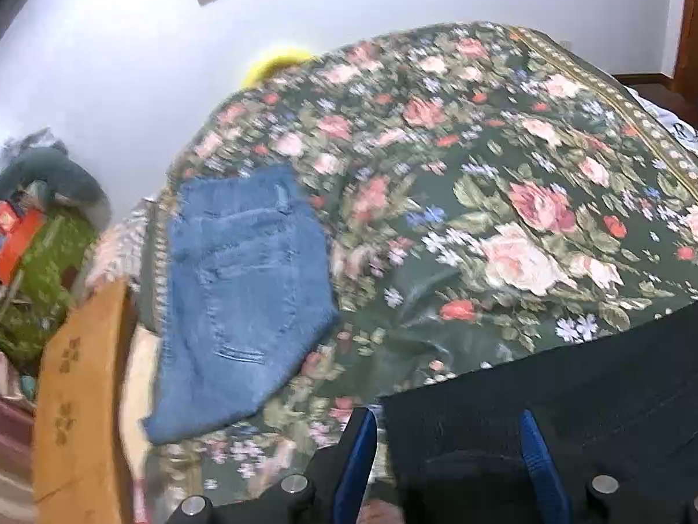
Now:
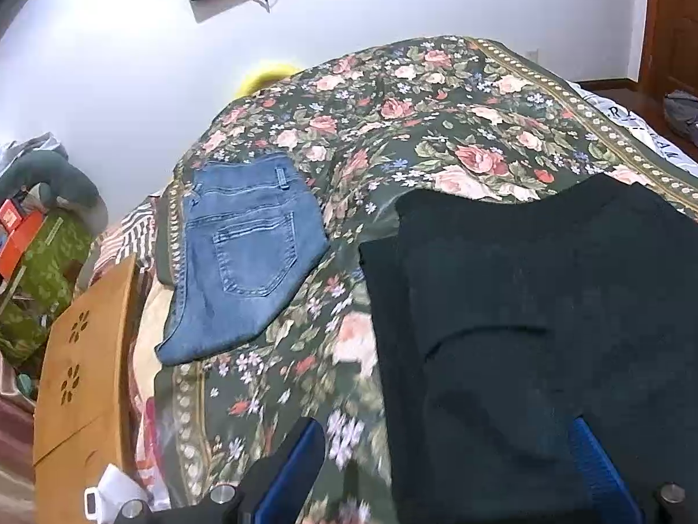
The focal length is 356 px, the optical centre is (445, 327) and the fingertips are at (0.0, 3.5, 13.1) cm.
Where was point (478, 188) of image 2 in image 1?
[544, 267]
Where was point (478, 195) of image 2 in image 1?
[547, 281]
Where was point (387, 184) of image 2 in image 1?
[417, 256]
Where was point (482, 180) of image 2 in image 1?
[547, 246]
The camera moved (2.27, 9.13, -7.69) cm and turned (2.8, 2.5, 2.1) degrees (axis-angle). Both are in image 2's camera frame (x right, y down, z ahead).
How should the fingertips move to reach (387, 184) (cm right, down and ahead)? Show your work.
Same point in image 1: (417, 256)
Lens distortion: too large to triangulate
Estimated depth ≈ 28.7 cm
Right of the camera ≈ -5.0 cm
Down from the camera ≈ -12.4 cm
From the fingertips = (right, down, depth) - fingertips = (-5.0, -12.4, 28.7) - (0.0, 3.5, 13.1) = (-5.0, -15.9, 15.6) cm
Between the fingers? no
